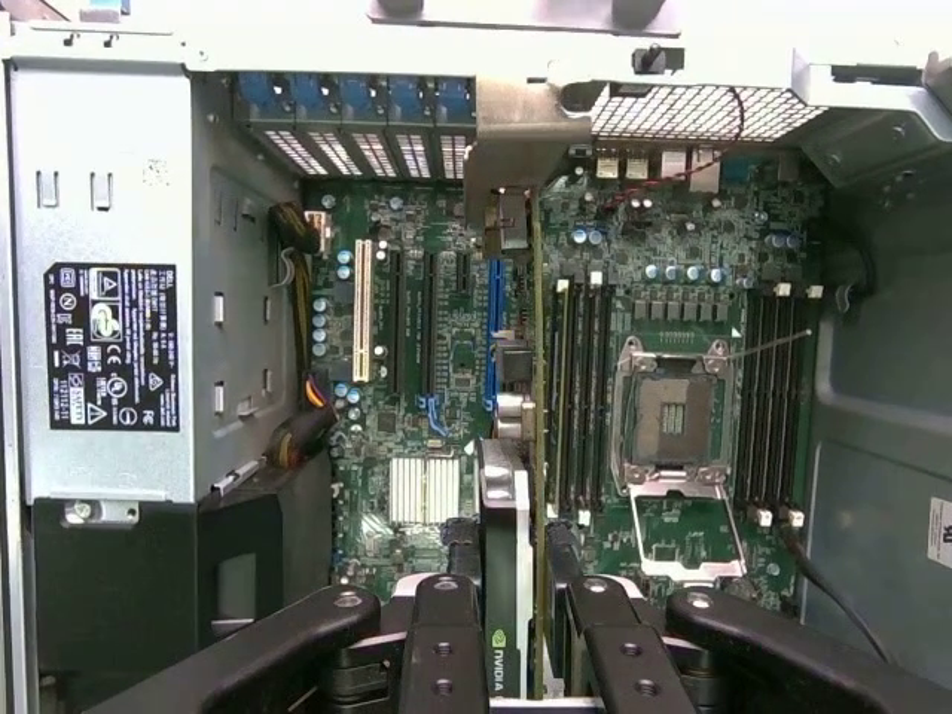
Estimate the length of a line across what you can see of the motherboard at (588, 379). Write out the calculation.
Real size ~ 30.8 cm
Opposite edges: (328, 376), (810, 383)
Apparent size = sqrt((810 - 328)**2 + (383 - 376)**2) = 482 px
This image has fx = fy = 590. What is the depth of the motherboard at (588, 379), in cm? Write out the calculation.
Depth = focal length * real size / apparent size = 590 * 30.8 / 482 = 37.7 cm
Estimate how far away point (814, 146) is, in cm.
30.8
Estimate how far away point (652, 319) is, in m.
0.367
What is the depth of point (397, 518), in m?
0.371
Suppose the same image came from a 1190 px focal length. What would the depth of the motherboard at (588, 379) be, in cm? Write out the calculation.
Depth = focal length * real size / apparent size = 1190 * 30.8 / 482 = 76.0 cm
